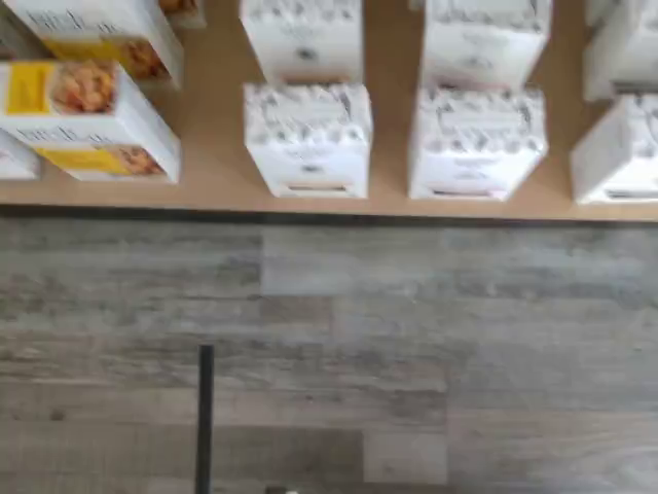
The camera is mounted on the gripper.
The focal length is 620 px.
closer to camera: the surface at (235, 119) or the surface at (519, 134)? surface at (519, 134)
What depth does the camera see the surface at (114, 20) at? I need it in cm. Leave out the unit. 66.0
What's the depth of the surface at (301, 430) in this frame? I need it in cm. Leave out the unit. 80.5
